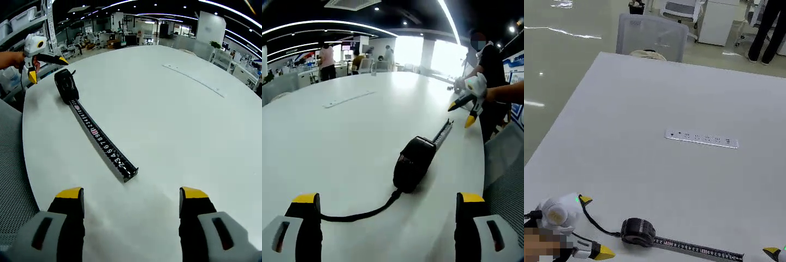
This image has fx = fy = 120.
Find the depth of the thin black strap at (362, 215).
about 14 centimeters

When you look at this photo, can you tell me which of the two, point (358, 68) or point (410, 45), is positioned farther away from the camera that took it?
point (410, 45)

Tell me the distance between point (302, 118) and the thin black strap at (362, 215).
about 40 centimeters

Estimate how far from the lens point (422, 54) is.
about 435 centimeters

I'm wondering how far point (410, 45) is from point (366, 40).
about 268 centimeters

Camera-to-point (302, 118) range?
about 34 centimeters

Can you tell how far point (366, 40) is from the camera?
about 503 centimeters

